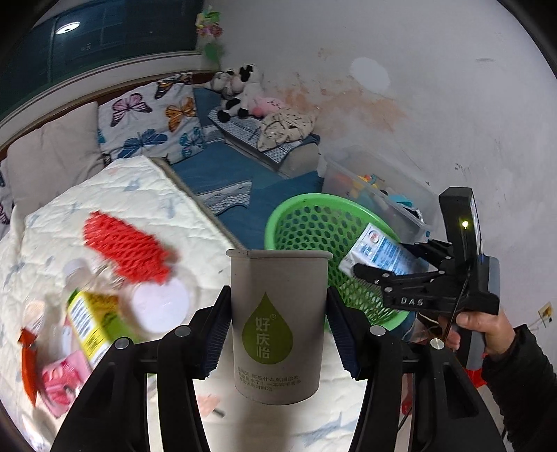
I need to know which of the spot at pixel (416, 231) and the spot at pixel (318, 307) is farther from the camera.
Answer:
The spot at pixel (416, 231).
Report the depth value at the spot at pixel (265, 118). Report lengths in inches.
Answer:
Approx. 37.9 inches.
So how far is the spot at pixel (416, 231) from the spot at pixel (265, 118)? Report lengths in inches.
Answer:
Approx. 33.8 inches.
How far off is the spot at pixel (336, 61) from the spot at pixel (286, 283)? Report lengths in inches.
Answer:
Approx. 41.6 inches.
